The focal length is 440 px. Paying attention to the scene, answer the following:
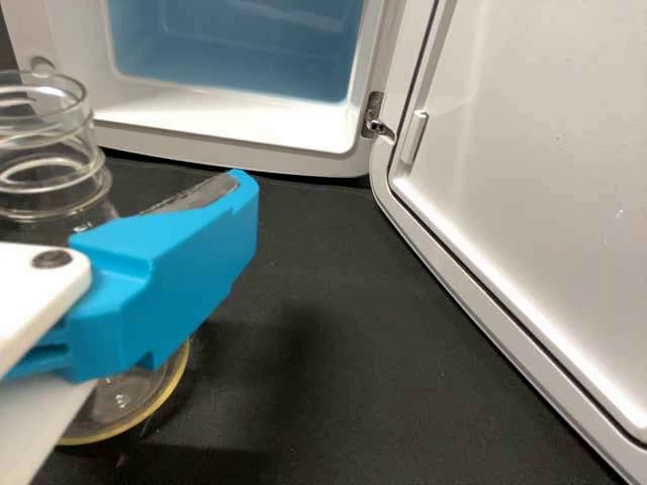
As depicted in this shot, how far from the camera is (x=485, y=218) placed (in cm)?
24.4

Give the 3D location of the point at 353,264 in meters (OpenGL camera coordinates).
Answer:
(0.022, -0.014, -0.289)

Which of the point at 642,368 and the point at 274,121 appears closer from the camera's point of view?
the point at 642,368

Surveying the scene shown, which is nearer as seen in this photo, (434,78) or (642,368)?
(642,368)

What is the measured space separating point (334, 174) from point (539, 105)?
175mm

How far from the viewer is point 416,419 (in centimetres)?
21.1

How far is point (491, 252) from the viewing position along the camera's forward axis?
0.244 m

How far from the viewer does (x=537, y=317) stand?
0.221 metres

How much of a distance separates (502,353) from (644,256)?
0.097 m

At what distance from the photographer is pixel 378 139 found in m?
0.317

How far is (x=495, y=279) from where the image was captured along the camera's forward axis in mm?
240

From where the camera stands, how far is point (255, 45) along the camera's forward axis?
0.487 m

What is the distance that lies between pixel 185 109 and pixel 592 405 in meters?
0.339

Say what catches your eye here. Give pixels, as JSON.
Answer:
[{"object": "flask", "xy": [51, 172]}]

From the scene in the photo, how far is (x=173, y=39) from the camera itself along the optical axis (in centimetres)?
47.4

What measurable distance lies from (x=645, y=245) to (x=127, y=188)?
307mm

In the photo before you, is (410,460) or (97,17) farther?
(97,17)

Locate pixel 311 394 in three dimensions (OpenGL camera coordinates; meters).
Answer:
(-0.004, -0.073, -0.214)
